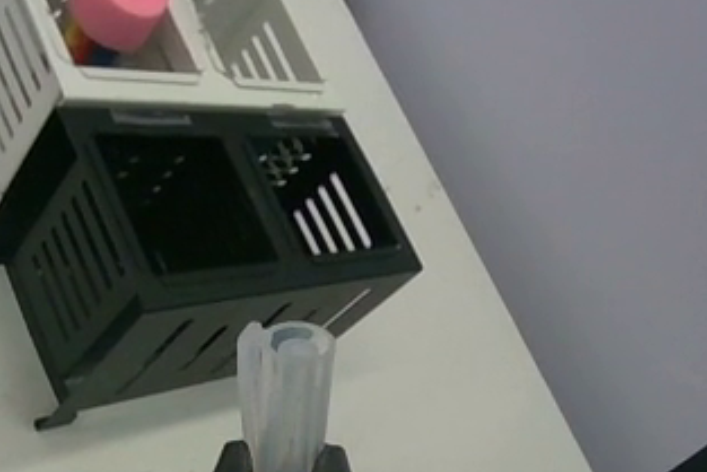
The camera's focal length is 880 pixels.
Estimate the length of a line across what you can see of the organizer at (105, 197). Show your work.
True span: about 20.9 cm
Edges: (15, 290), (363, 157)
Apparent span = sqrt((363 - 15)^2 + (290 - 157)^2) = 373 px
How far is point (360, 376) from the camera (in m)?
0.625
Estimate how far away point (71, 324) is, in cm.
43.4
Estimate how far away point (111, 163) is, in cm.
42.8
